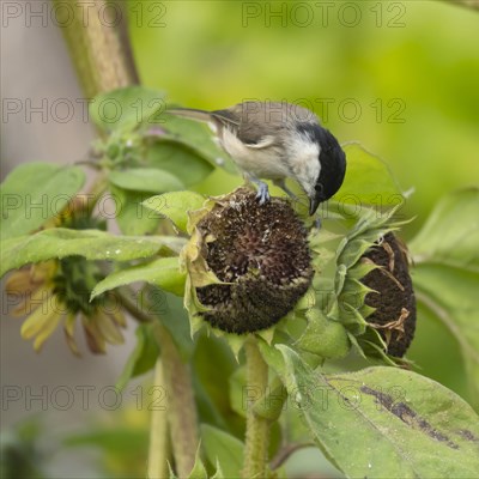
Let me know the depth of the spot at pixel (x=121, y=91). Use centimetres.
Roughly 106.8 centimetres.

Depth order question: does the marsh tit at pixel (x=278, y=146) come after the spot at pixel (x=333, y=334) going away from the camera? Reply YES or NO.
YES.

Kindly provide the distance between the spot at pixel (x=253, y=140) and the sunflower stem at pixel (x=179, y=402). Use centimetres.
Roughly 16.0 centimetres.

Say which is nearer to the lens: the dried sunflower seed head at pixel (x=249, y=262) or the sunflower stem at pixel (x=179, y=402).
The dried sunflower seed head.

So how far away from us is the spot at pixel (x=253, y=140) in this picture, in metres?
Roughly 1.090 metres.

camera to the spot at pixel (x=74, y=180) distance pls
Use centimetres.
Roughly 104.0 centimetres.

